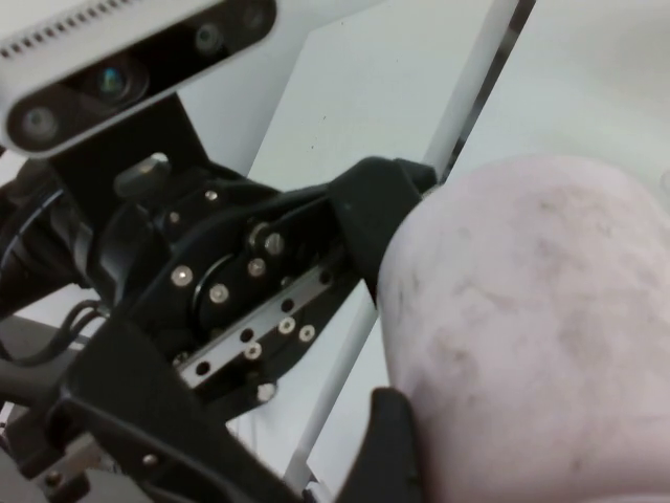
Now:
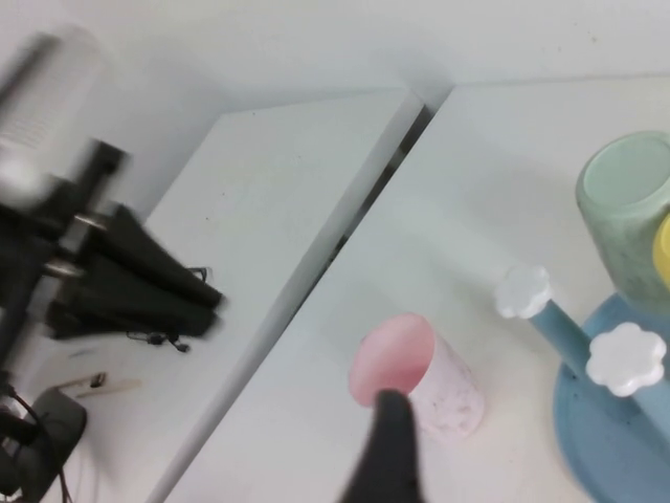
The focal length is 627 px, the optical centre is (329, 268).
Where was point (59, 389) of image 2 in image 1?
hidden
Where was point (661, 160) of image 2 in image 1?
out of view
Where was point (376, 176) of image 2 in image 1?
[487, 65]
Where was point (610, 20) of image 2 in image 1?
out of view
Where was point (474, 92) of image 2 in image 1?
out of view
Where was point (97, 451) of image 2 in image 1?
hidden
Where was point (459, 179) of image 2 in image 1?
[589, 49]
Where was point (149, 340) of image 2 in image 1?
hidden
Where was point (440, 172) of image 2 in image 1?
[564, 45]
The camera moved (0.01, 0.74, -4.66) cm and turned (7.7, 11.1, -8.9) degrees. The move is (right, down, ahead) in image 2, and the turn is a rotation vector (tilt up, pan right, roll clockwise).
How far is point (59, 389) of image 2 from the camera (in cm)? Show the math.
Match in image 1: hidden, so can't triangulate
Estimated depth ≈ 108.8 cm
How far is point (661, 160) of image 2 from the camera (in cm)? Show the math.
Match in image 1: out of view, so can't triangulate
Estimated depth ≈ 32.0 cm
